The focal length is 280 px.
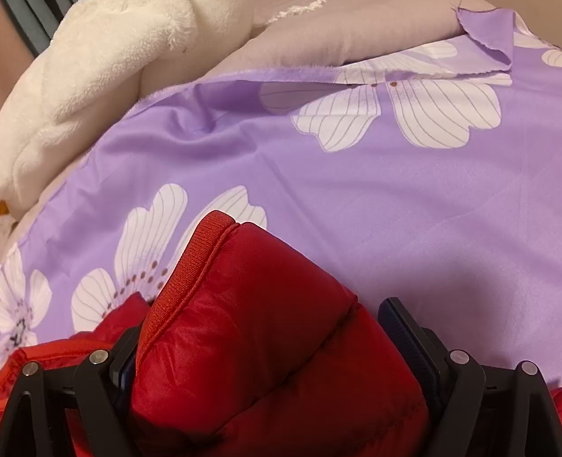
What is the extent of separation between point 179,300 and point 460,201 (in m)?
0.14

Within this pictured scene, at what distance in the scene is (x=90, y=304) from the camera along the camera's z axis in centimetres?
20.7

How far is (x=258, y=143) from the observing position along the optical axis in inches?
8.56

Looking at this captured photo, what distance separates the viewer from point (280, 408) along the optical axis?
0.06m

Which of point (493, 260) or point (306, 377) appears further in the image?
point (493, 260)

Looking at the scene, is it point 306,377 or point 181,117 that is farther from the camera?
point 181,117

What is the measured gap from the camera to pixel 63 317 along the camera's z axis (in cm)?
21.4

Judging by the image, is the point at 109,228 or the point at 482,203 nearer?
the point at 482,203

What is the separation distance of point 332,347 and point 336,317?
1.0 cm

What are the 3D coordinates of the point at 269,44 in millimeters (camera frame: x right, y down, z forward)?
(-11, -180, 227)

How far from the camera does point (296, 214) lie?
167mm

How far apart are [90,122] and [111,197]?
0.11 m

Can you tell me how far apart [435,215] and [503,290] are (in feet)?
0.17

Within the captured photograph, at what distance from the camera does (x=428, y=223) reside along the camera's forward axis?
0.12 m

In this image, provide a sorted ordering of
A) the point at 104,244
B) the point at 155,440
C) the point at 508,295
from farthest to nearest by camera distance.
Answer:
the point at 104,244
the point at 508,295
the point at 155,440

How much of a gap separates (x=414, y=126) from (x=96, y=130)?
13.17 inches

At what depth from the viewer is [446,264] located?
0.11m

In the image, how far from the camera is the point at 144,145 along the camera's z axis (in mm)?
225

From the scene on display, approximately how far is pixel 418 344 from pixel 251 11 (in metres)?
0.39

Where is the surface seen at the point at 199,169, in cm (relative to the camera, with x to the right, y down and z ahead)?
(-7.2, -5.1, 23.1)

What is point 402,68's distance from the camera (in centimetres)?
20.1

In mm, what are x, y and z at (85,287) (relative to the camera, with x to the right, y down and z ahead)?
(-197, 59, 223)

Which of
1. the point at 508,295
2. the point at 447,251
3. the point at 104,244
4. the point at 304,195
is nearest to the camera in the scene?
the point at 508,295
